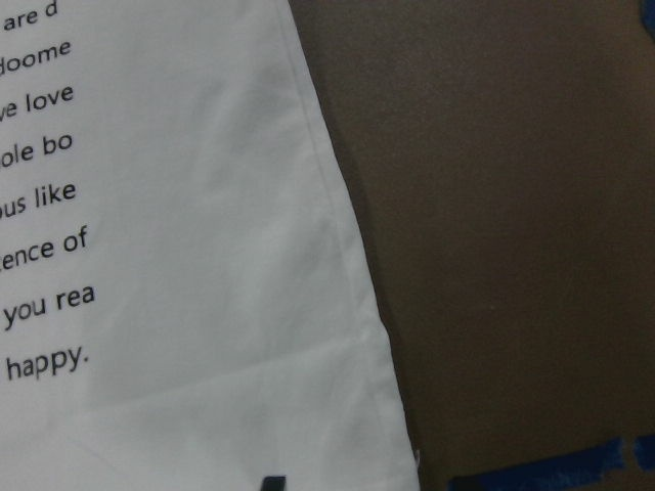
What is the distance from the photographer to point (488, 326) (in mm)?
161

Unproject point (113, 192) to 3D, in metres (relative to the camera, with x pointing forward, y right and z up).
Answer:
(0.193, -0.088, 0.021)

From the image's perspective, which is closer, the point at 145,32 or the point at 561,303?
the point at 561,303

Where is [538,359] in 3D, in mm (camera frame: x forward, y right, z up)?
(156, 69, -38)

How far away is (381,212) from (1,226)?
0.159 meters

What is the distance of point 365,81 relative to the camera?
18.4 cm

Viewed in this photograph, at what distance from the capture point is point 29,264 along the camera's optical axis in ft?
0.633

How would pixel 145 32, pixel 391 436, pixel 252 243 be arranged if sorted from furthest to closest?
pixel 145 32, pixel 252 243, pixel 391 436

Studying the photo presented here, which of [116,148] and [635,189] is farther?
[116,148]

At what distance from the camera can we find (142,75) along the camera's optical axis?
0.200 m

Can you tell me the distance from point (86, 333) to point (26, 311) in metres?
0.029

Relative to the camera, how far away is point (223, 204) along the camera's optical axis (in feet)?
0.601

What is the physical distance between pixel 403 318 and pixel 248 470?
0.247 ft

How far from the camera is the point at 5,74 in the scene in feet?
0.697

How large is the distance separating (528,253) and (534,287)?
1.2 cm

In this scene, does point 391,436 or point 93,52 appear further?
point 93,52

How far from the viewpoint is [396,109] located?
0.180 m

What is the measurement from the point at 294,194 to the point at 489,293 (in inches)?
3.09

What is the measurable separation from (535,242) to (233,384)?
117 millimetres

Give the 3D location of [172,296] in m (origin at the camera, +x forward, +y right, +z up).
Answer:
(0.180, -0.060, -0.020)

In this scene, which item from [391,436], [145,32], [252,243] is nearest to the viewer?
[391,436]

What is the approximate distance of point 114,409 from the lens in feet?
0.577

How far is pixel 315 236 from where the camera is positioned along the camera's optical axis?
0.174 metres
